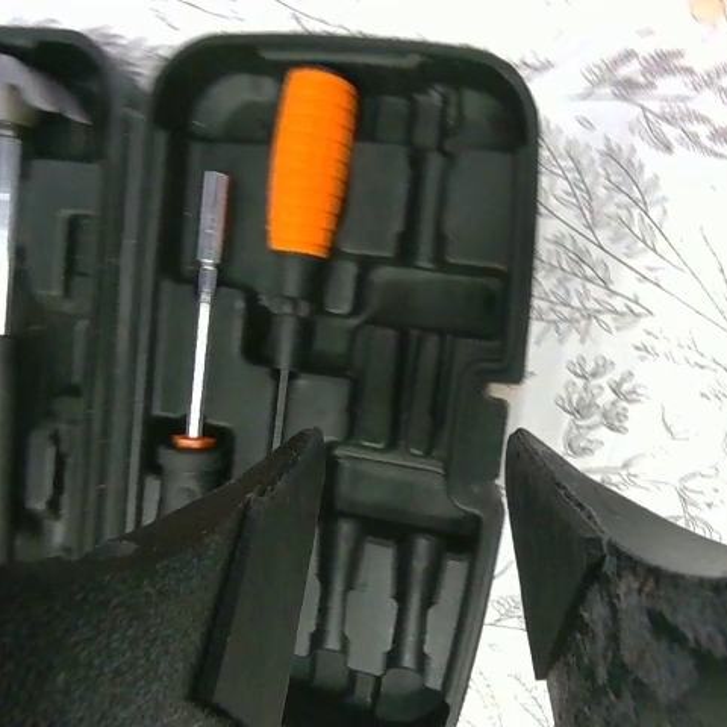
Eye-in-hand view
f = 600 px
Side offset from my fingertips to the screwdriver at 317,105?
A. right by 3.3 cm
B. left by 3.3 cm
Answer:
B
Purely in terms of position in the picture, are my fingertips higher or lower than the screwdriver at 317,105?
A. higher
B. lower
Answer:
B
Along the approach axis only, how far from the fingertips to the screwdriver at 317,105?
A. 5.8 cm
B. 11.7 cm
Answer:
B
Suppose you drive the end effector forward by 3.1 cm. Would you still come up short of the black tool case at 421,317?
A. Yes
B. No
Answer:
A
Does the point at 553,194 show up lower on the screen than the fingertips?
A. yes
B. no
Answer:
B
